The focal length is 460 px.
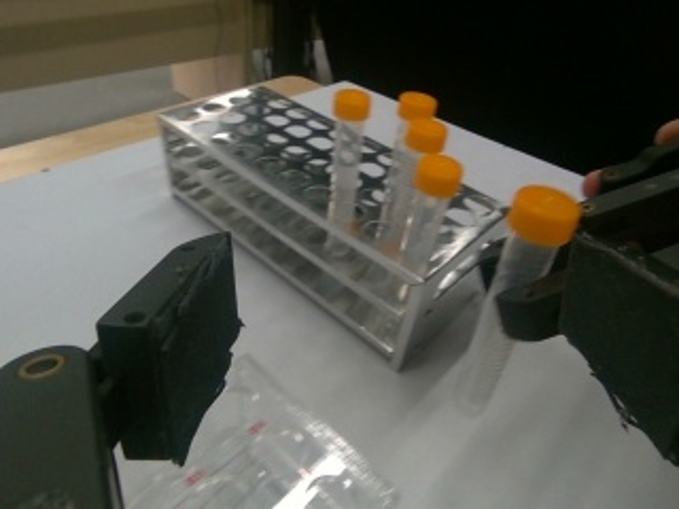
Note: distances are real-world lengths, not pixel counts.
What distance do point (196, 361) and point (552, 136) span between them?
114.3 centimetres

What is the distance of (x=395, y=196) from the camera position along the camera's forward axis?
27.5cm

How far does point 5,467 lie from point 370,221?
0.726 feet

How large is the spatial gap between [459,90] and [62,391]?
4.161 ft

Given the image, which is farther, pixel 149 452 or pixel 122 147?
pixel 122 147

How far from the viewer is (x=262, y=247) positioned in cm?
32.4

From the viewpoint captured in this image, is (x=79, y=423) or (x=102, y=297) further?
(x=102, y=297)

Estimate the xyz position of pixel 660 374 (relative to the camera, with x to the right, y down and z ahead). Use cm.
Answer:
(5.0, 1.9, 7.0)

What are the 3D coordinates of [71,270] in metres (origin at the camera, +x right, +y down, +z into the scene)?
(-0.181, 0.011, 0.314)

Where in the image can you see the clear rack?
[315, 242]

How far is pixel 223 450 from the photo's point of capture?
0.15 meters

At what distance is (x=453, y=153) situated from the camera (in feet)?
1.65

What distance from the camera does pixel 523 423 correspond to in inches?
9.82

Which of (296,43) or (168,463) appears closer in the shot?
(168,463)

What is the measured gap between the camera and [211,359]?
85 millimetres

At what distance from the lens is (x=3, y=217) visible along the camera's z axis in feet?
1.15

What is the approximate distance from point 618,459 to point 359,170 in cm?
21.3

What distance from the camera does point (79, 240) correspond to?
1.108ft
